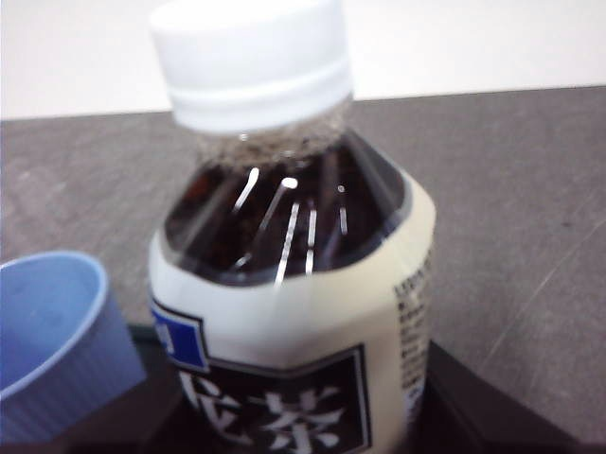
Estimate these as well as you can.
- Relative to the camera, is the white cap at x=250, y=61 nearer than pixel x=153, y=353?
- yes
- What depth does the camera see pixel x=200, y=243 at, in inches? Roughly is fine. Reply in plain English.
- From the lens, pixel x=200, y=243 is about 3 inches away.
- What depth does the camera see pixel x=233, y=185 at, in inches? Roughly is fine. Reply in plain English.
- The camera is separated from pixel x=233, y=185 by 3 inches.
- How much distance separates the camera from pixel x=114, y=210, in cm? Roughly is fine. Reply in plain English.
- The z-distance from the camera to pixel x=114, y=210 is 43 centimeters.
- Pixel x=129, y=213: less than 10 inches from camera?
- no
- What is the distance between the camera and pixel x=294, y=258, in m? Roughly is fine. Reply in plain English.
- The range from the camera to pixel x=294, y=258 is 0.07 meters.
